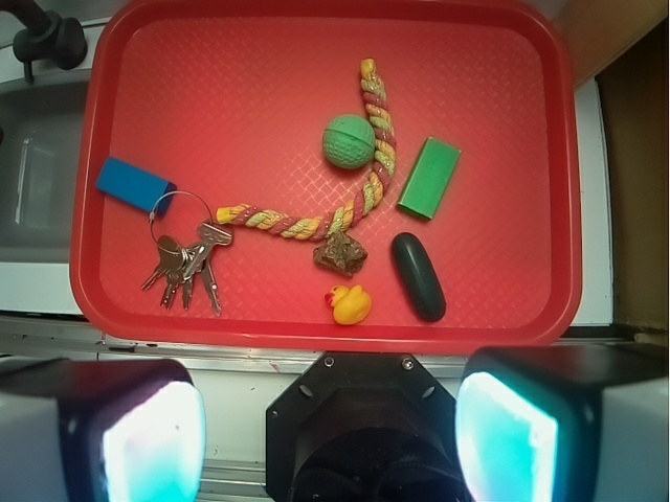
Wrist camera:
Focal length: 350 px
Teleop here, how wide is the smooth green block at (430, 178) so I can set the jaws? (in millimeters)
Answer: Roughly 30 mm.
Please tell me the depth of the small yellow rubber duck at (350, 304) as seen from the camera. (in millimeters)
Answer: I'd say 264 mm.
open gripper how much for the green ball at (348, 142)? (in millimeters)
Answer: Looks like 39 mm.
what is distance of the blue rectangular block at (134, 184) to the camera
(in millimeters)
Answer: 280 mm.
